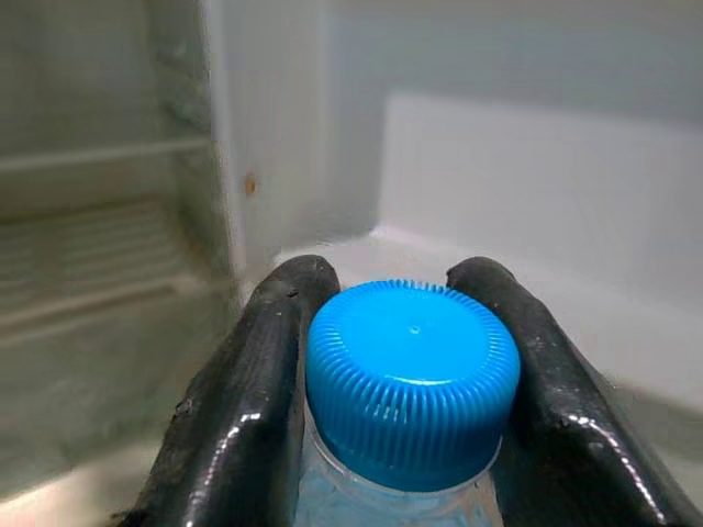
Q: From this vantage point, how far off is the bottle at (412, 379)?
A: around 2.4 in
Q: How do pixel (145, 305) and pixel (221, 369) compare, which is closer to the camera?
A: pixel (221, 369)
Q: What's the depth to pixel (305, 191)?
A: around 12.1 in
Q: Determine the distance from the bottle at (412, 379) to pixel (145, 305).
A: around 20.2 in
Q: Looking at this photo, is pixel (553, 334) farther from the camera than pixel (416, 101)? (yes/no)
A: no
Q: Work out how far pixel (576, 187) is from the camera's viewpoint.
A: around 9.9 in
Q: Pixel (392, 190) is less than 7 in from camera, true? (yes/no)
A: no
